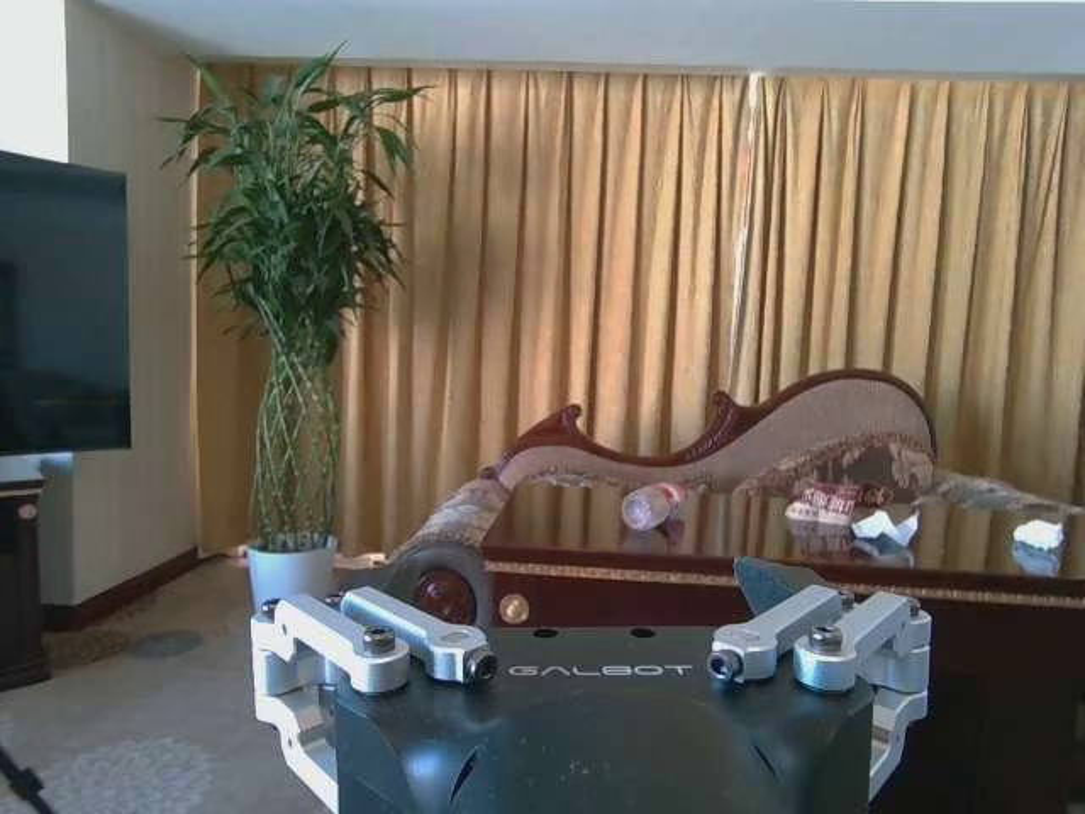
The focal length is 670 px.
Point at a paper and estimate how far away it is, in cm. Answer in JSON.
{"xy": [875, 526], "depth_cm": 108.4}
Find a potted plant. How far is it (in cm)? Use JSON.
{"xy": [299, 241], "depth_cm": 230.8}
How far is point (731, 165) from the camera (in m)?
2.973
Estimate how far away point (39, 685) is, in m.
2.071
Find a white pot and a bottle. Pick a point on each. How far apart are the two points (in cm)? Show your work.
White pot: pixel (277, 575), depth ≈ 239.6 cm
Bottle: pixel (646, 507), depth ≈ 104.7 cm
Gap across the image ≈ 120.3 cm
Depth gap = 239.6 - 104.7 = 134.9 cm
Distance = sqrt(gap across the image^2 + depth gap^2) = sqrt(120.3^2 + 134.9^2) = 180.7 cm
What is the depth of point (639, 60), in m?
2.731
